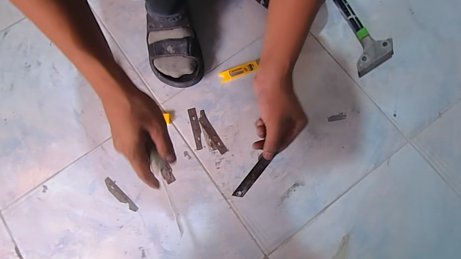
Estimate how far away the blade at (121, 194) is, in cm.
52.8
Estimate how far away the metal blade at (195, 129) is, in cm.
56.2
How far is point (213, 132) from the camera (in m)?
0.559
